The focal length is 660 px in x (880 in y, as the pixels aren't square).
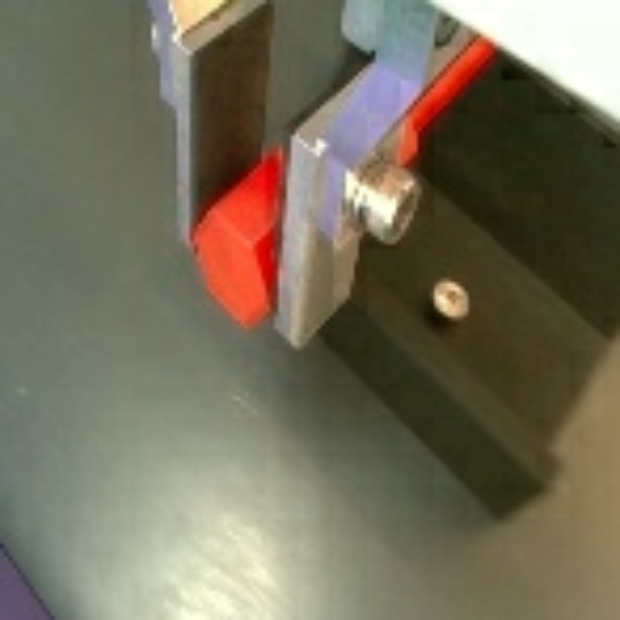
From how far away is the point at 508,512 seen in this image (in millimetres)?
212

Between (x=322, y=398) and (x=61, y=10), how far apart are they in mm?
173

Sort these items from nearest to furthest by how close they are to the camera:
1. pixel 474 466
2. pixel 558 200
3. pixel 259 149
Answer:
pixel 259 149 → pixel 474 466 → pixel 558 200

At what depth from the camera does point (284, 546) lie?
22.1 centimetres

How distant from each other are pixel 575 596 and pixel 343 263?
129 mm

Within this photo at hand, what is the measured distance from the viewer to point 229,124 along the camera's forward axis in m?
0.148

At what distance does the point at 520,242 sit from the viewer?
238 millimetres

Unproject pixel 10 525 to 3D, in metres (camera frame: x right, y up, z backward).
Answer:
(-0.108, -0.058, -0.224)

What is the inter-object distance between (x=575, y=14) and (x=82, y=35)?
0.253 metres

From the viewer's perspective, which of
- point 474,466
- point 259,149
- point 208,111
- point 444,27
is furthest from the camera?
point 474,466

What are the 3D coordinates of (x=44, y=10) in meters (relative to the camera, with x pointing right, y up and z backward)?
(-0.117, 0.099, -0.285)

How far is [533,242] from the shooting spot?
236mm

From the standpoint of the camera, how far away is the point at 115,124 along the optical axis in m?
0.268

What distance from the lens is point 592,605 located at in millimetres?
215

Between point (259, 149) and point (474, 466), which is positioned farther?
point (474, 466)

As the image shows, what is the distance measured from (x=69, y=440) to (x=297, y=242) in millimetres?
140

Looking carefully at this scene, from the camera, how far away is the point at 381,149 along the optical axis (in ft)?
0.397

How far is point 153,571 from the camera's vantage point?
219 mm

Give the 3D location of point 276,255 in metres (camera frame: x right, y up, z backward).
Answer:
(-0.008, 0.009, -0.148)

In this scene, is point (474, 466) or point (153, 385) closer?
point (474, 466)

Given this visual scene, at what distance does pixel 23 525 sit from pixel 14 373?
0.145ft

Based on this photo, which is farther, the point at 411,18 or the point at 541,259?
the point at 541,259

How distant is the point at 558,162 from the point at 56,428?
18.4 cm
